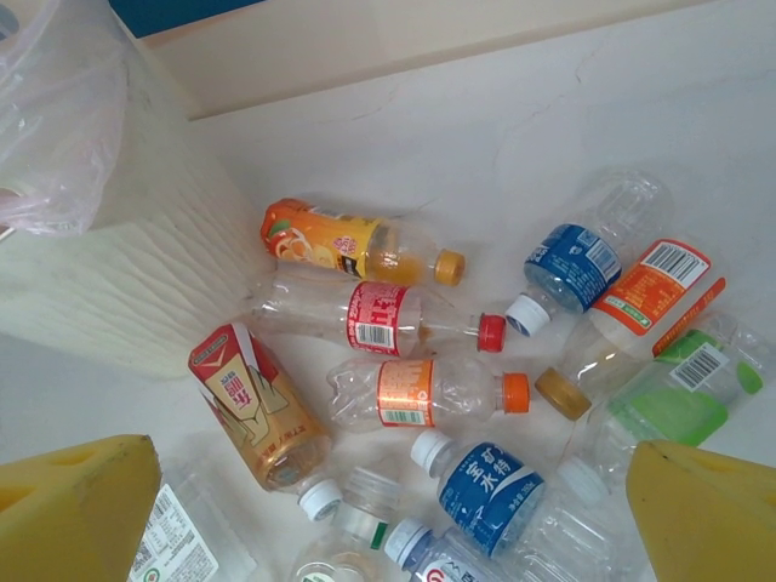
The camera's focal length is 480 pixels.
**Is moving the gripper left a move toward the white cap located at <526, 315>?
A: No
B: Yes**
A

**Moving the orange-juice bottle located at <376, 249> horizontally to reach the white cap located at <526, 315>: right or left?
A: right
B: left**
A

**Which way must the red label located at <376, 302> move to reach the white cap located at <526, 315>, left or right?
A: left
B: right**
B

